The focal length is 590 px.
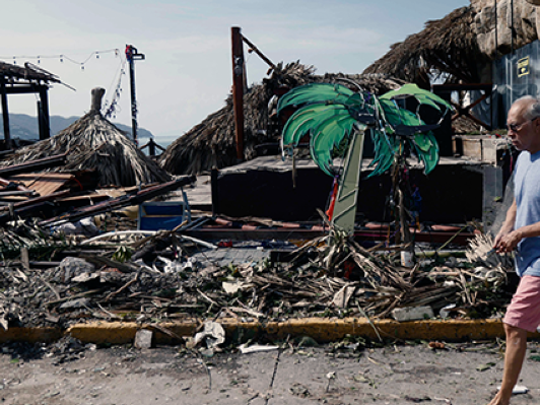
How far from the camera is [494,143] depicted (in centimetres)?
937

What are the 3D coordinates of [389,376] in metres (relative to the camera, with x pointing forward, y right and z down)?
(4.00, 0.83, 1.19)

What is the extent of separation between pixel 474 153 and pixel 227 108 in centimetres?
930

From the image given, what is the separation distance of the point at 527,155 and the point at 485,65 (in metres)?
17.4

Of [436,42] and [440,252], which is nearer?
[440,252]

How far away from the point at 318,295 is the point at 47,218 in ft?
19.8

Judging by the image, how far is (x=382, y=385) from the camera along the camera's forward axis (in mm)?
3854

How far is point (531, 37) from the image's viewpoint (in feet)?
48.9

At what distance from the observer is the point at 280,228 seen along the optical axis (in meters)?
8.91

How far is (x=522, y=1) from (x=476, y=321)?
43.2 feet

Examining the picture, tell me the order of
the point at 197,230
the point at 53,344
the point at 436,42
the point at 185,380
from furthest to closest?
1. the point at 436,42
2. the point at 197,230
3. the point at 53,344
4. the point at 185,380

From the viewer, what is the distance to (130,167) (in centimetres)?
1541

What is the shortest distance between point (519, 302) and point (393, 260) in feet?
8.39

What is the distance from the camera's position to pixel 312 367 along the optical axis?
4223 millimetres

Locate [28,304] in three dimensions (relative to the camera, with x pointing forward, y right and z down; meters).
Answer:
(5.43, -2.10, 0.89)

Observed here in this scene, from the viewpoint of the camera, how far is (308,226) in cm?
914

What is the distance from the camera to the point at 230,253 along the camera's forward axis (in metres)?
7.81

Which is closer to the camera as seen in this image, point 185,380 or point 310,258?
point 185,380

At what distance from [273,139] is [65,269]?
1101 centimetres

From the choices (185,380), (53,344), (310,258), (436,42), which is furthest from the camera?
(436,42)

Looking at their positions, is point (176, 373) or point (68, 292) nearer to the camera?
point (176, 373)

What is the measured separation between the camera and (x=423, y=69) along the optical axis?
1963 centimetres

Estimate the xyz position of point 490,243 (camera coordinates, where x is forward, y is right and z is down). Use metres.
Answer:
(5.86, 2.27, 0.42)
